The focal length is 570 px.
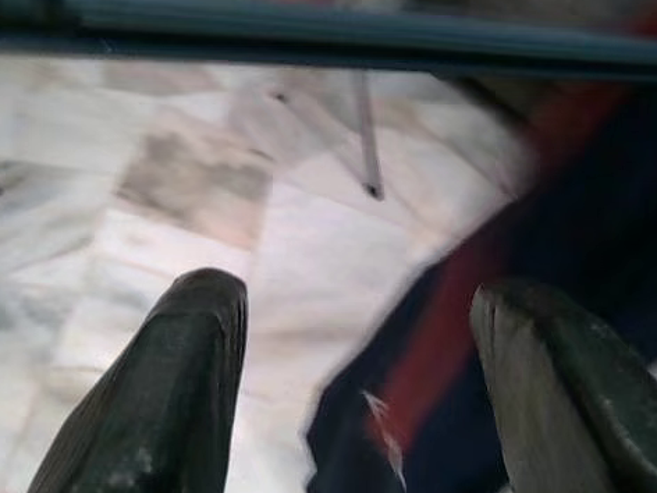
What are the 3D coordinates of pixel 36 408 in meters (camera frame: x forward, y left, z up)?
(0.829, 0.440, -0.245)

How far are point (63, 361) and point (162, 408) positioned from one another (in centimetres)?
93.0

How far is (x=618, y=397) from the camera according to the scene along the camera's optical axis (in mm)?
63

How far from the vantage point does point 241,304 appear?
9.0 cm

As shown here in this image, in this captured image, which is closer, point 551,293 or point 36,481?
point 36,481

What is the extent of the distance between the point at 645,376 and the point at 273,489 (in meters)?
0.832

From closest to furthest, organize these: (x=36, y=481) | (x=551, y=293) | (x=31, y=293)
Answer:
(x=36, y=481), (x=551, y=293), (x=31, y=293)

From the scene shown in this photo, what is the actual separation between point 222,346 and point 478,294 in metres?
0.050

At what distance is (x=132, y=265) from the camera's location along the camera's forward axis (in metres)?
1.018

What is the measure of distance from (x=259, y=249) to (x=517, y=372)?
3.361 ft

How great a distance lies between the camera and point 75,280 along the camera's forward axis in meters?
0.978

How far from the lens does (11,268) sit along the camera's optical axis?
97.4cm

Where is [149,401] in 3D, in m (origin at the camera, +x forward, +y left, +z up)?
(0.059, 0.019, -0.017)

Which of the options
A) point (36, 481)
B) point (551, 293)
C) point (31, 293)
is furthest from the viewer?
point (31, 293)

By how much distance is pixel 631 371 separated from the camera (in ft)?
0.219

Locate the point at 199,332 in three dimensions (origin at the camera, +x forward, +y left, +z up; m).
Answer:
(0.070, 0.016, -0.011)

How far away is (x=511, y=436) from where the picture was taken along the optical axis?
3.32 inches

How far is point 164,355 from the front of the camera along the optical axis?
2.55 inches

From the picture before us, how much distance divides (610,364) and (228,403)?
5.0cm

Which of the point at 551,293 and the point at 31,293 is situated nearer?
the point at 551,293

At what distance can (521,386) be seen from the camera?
3.14 inches
